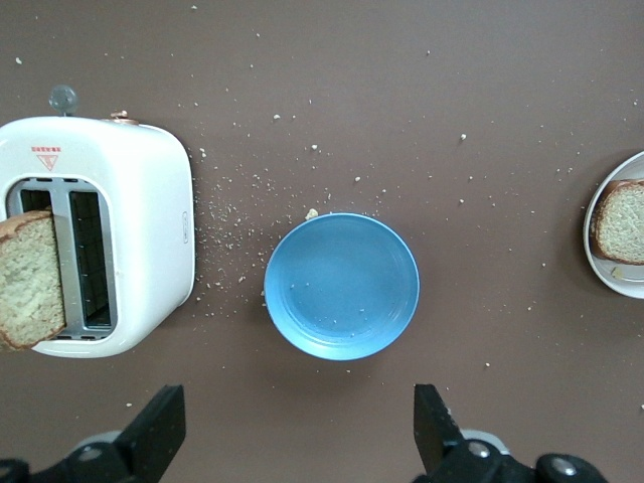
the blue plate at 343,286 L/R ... Right
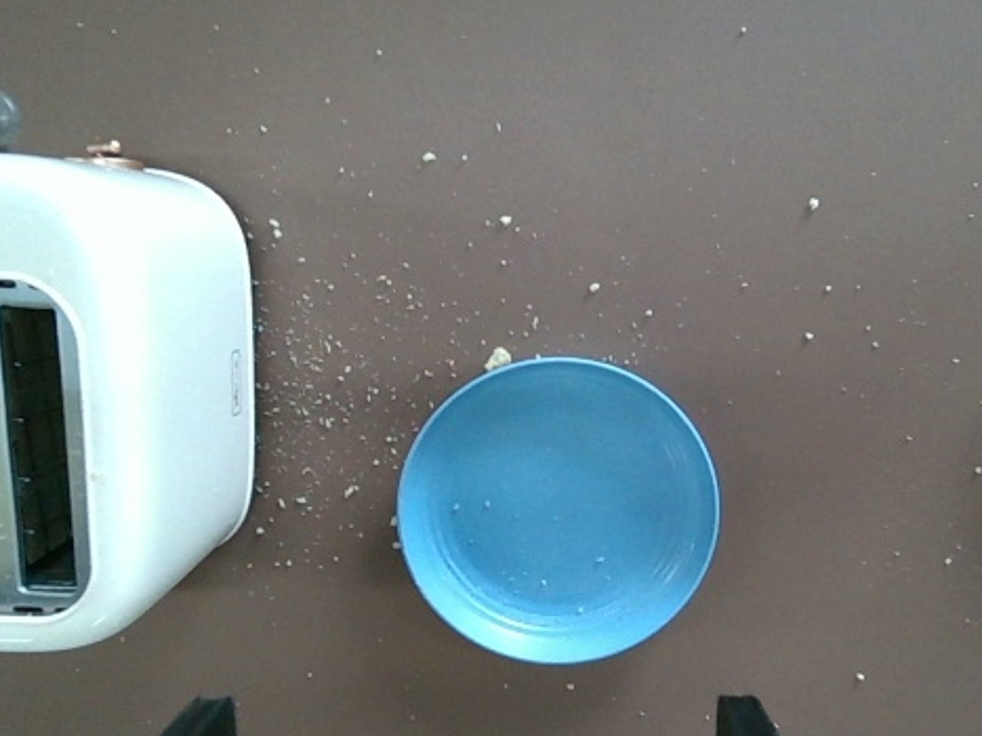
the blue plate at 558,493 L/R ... Right
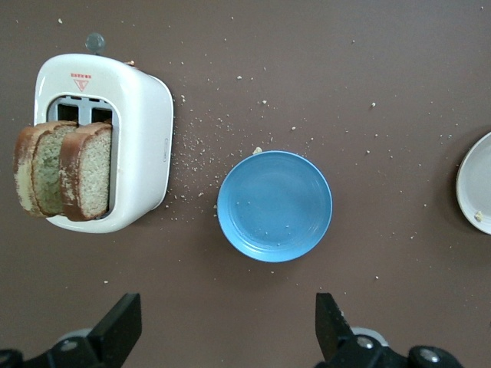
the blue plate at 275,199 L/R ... Right
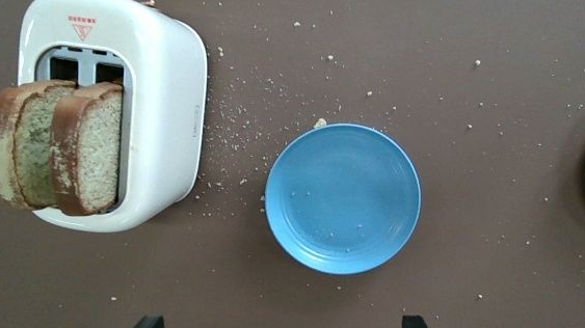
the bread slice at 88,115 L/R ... Left
